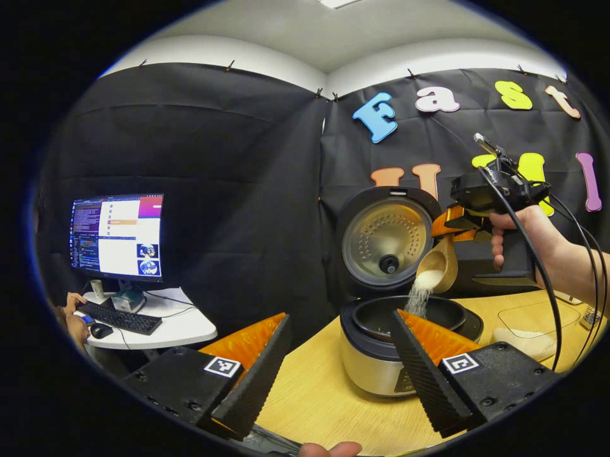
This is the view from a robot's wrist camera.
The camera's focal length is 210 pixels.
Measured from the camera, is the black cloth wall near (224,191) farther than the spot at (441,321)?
yes
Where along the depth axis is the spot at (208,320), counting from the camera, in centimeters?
49.3 cm
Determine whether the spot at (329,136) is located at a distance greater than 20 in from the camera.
yes
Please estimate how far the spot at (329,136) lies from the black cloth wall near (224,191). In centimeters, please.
66.9 cm
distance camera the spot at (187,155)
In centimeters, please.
68.5 cm
